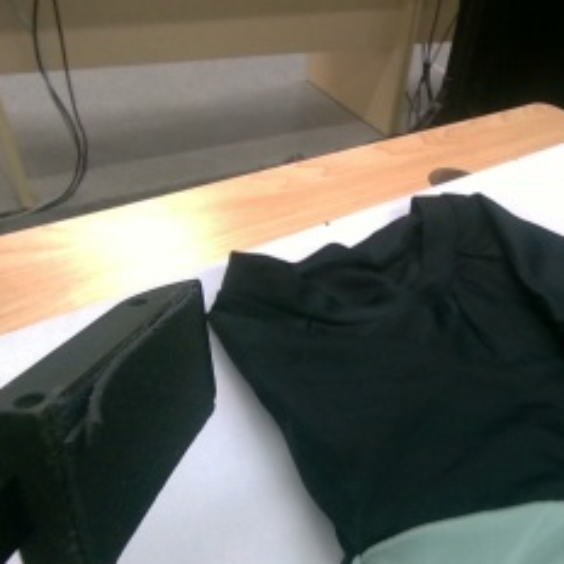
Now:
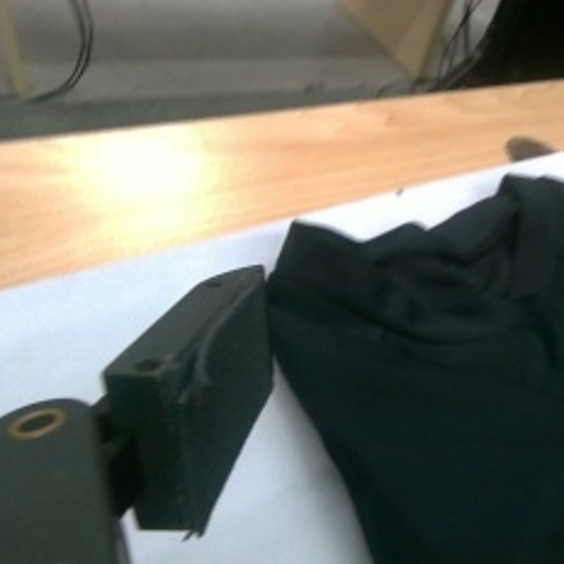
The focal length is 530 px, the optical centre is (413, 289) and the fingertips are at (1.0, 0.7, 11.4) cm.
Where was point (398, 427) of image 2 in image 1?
[309, 375]
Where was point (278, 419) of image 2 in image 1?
[227, 389]
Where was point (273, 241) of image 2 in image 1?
[222, 269]
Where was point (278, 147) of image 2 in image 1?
[232, 204]
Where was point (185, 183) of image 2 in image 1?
[163, 241]
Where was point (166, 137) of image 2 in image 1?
[142, 210]
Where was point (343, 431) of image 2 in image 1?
[268, 382]
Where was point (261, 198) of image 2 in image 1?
[221, 244]
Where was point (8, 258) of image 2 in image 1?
[26, 312]
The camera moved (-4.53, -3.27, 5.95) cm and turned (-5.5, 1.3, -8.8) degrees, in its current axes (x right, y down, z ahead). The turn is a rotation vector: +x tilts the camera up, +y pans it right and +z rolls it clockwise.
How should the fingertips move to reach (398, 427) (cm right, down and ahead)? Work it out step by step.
Same point in image 1: (309, 375)
Lens distortion: small
With the camera's turn undone = (309, 375) rotated by (5.5, -1.3, 8.8) degrees = (290, 306)
Disparity in y = 306 − 427 = -121 px
Pixels from centre = 306 − 289 = 17 px
Depth = (focal length × move down − pixels from centre × move ahead) / disparity = (530 × (-3.27) − 17 × 5.95) / (-121) = (-1733.1 − 101.15) / (-121) = -1834.25 / (-121) = 15.2 cm
Right of the camera = (x − centre x) × depth / focal length = (398 − 413) × 15.2 / 530 = -0.4 cm
Down from the camera = (y − centre y) × depth / focal length = (427 − 289) × 15.2 / 530 = 4.0 cm
Offset = (right, down, depth) − fingertips = (-0.4, 4.0, 15.2) − (1.0, 0.7, 11.4) = (-1.4, 3.3, 3.8) cm
Would the fingertips close on that exact spot? no
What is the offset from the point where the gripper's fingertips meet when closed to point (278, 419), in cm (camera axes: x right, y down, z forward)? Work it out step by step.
Same point in image 1: (227, 389)
Lens distortion: small
With the camera's turn undone = (227, 389) rotated by (5.5, -1.3, 8.8) degrees = (206, 308)
Disparity in y = 308 − 419 = -111 px
Pixels from centre = 308 − 289 = 19 px
Depth = (focal length × move down − pixels from centre × move ahead) / disparity = (530 × (-3.27) − 19 × 5.95) / (-111) = (-1733.1 − 113.05) / (-111) = -1846.15 / (-111) = 16.6 cm
Right of the camera = (x − centre x) × depth / focal length = (278 − 413) × 16.6 / 530 = -4.2 cm
Down from the camera = (y − centre y) × depth / focal length = (419 − 289) × 16.6 / 530 = 4.1 cm
Offset = (right, down, depth) − fingertips = (-4.2, 4.1, 16.6) − (1.0, 0.7, 11.4) = (-5.2, 3.4, 5.2) cm
Would the fingertips close on that exact spot? no
